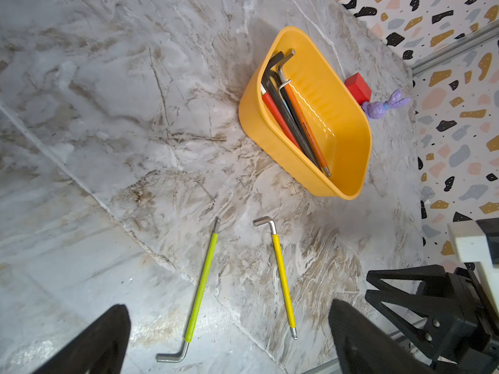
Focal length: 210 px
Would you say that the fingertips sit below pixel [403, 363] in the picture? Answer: No
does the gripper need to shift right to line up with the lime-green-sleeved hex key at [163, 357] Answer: No
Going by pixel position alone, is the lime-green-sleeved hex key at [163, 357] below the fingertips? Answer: Yes
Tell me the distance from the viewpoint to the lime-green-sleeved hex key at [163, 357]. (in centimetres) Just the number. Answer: 23.3
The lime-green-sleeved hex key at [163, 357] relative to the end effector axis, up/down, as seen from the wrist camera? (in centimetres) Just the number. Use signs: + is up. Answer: -16.8
